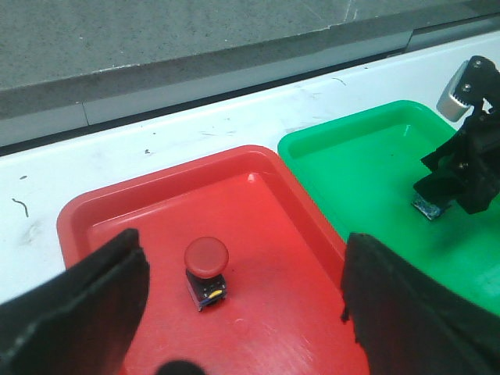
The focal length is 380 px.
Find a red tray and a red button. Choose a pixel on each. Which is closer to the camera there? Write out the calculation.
Red tray: at (276, 324), depth ≈ 36.7 cm
Red button: at (205, 255), depth ≈ 32.6 cm
Comparison: 32.6 < 36.7
Answer: red button
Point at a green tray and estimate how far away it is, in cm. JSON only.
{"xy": [356, 163], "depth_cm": 52.4}
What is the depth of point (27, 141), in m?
0.50
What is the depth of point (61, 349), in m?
0.07
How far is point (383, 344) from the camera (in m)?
0.09
